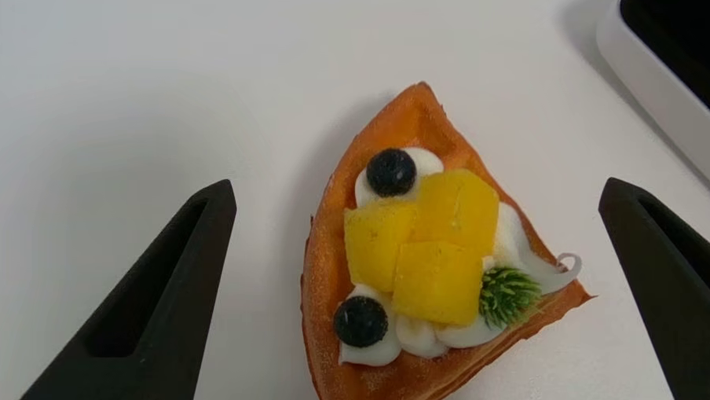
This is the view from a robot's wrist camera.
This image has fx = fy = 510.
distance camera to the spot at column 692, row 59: 0.170m
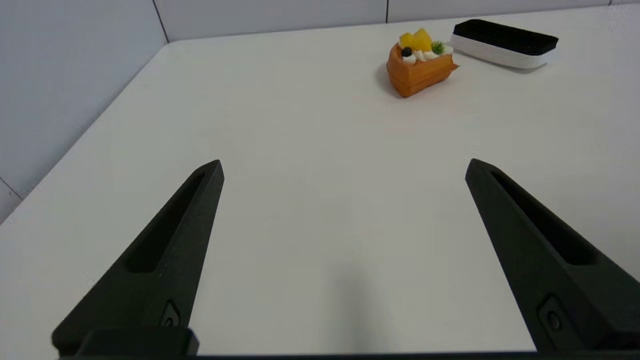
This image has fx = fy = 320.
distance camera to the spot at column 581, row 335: 0.067m
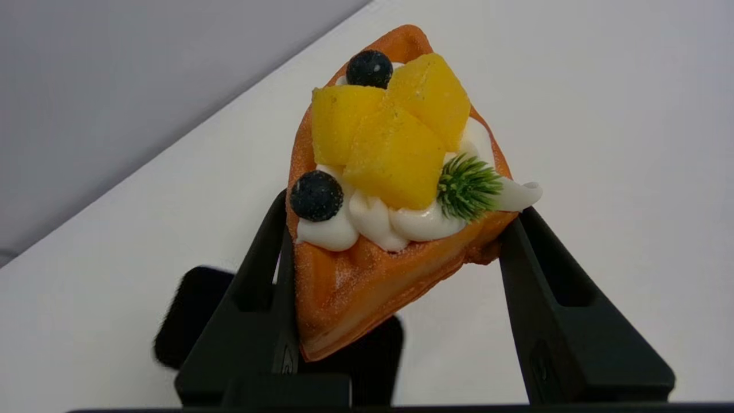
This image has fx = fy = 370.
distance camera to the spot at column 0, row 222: 0.245m
